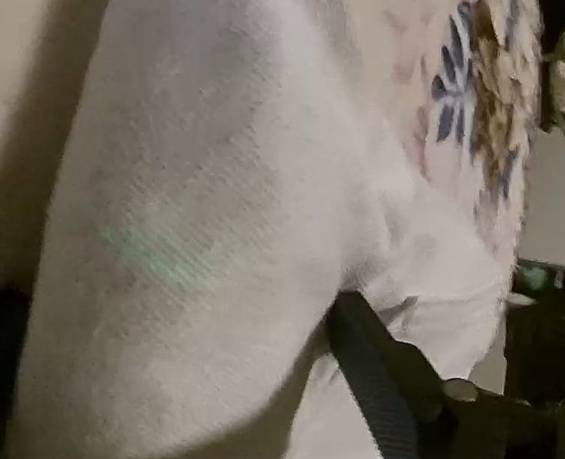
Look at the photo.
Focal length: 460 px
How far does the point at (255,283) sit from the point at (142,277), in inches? That's roughly 1.0 in.
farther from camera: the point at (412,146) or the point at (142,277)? The point at (412,146) is the farther one.
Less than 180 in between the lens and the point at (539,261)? yes
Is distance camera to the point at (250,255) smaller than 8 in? yes
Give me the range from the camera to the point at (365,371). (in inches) Looks like 4.1 in.
